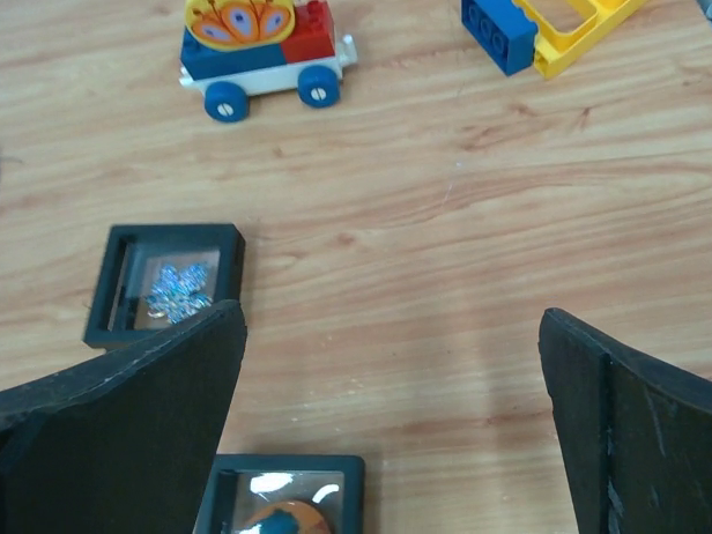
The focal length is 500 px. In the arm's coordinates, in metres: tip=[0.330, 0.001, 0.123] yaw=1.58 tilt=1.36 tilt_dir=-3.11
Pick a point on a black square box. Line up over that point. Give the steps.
Black square box: at (171, 262)
Spot straight below the gripper: (425, 392)
Offset right in the image ≈ -0.142 m
Offset up in the image ≈ 0.072 m
Image right, in the arm's axes = (cos(yaw), sin(yaw)) = (cos(1.58), sin(1.58)) = (-0.009, 1.000)
Image up, in the arm's axes = (-sin(yaw), cos(yaw)) = (-1.000, -0.009)
Move = offset right × image right + offset up × image up = -0.142 × (-0.009, 1.000) + 0.072 × (-1.000, -0.009) = (-0.071, -0.143) m
Goal = tip + move = (0.330, 0.001) + (-0.071, -0.143) = (0.259, -0.142) m
Distance to move = √((-0.071)² + (-0.143)²) = 0.160 m
Lined up before moving (within 0.02 m)? 0.160 ≥ 0.02, so no
